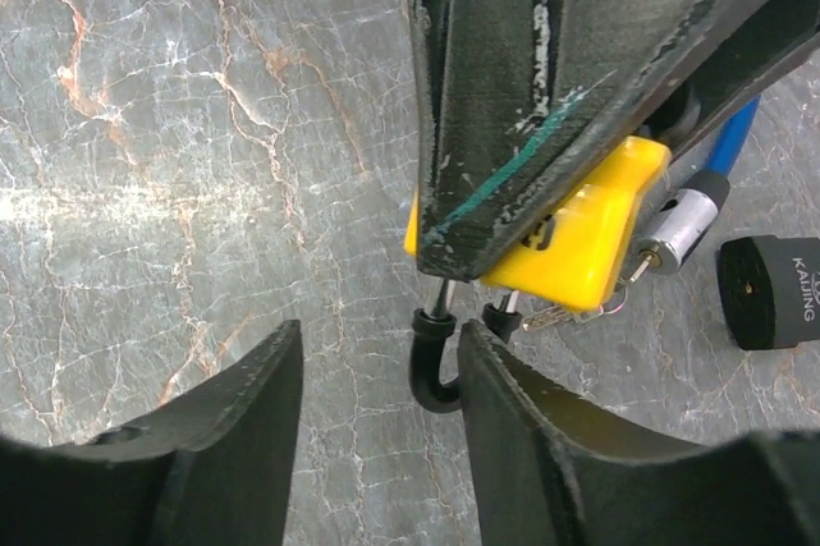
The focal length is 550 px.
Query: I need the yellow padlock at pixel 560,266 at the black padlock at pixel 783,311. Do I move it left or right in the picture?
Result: right
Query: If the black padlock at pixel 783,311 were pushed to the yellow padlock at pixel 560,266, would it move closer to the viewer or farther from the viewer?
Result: closer
